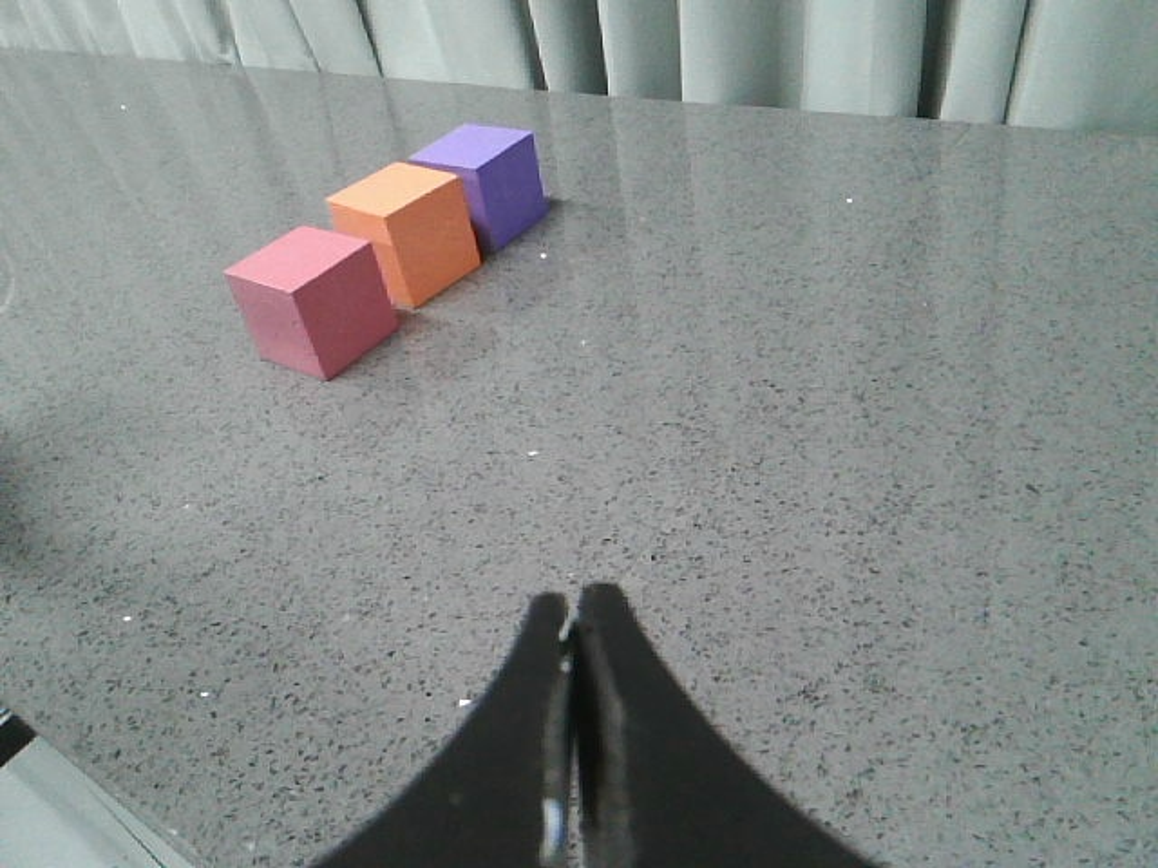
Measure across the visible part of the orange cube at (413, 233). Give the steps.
Real size ≈ 8.6 cm
Opposite edges: (380, 170), (443, 290)
Apparent size = sqrt((443 - 380)^2 + (290 - 170)^2) = 136 px
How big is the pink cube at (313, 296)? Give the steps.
Real size ≈ 8.5 cm
Opposite edges: (285, 235), (346, 366)
Apparent size = sqrt((346 - 285)^2 + (366 - 235)^2) = 145 px
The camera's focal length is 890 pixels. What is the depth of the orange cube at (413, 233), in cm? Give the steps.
Depth = focal length * real size / apparent size = 890 * 8.6 / 136 = 56.3 cm
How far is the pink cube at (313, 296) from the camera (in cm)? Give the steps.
Depth = focal length * real size / apparent size = 890 * 8.5 / 145 = 52.2 cm
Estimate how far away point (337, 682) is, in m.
0.335
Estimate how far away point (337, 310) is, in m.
0.493
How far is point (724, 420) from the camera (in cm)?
42.0
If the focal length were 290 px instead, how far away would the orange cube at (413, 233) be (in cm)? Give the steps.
Depth = focal length * real size / apparent size = 290 * 8.6 / 136 = 18.3 cm
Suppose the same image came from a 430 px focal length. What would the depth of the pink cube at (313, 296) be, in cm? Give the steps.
Depth = focal length * real size / apparent size = 430 * 8.5 / 145 = 25.2 cm
